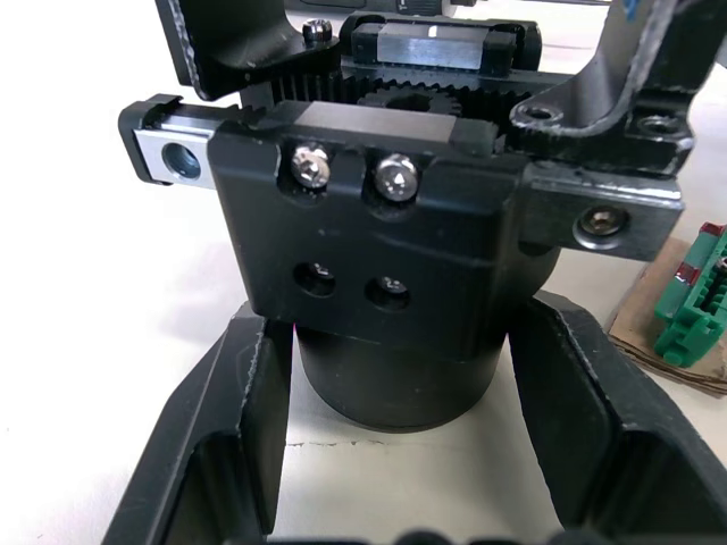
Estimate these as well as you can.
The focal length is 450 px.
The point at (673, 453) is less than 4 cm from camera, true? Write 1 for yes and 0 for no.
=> 0
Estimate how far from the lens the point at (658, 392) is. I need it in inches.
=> 2.4 in
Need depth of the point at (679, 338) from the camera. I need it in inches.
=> 3.9 in
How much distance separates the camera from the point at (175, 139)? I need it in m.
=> 0.067 m
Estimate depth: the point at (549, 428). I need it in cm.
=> 7.1 cm
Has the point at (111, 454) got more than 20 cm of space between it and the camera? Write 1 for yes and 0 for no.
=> 0
